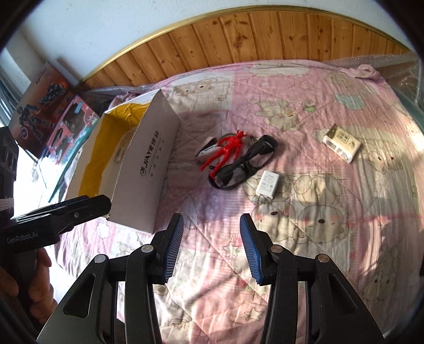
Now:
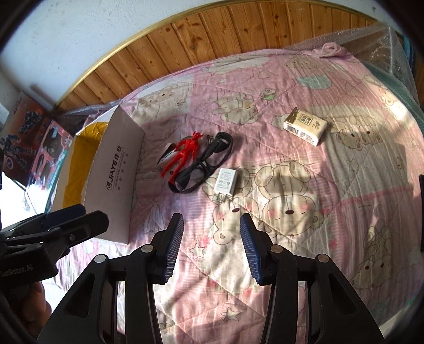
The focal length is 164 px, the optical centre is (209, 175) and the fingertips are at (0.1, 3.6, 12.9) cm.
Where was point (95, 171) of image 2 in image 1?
[131, 153]
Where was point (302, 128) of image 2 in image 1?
[340, 145]
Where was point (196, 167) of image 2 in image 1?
[238, 166]
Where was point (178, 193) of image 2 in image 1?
[217, 188]
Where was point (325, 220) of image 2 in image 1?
[349, 232]
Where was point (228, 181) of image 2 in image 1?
[271, 184]
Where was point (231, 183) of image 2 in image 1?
[273, 186]
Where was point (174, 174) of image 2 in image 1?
[216, 169]
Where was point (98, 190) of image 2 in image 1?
[131, 173]
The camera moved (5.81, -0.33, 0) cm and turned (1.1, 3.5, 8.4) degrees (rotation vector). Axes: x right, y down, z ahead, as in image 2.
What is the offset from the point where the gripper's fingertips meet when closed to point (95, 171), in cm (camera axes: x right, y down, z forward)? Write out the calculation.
Same point in image 1: (131, 153)
Lens distortion: too large to triangulate
Depth ~ 25.2 cm
Right of the camera ~ -21.3 cm
Down from the camera ~ -0.8 cm
Offset = (right, down, depth) - fingertips = (-21.3, -0.8, 25.2) - (0.1, 3.6, 12.9) = (-21.4, -4.4, 12.3) cm
Between the fingers? no
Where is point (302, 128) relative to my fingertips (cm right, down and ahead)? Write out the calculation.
Same point in image 1: (340, 145)
Lens distortion: too large to triangulate
Depth ~ 25.5 cm
Right of the camera ~ 16.9 cm
Down from the camera ~ -8.5 cm
Offset = (right, down, depth) - fingertips = (16.9, -8.5, 25.5) - (0.1, 3.6, 12.9) = (16.8, -12.1, 12.6) cm
Between the fingers? no
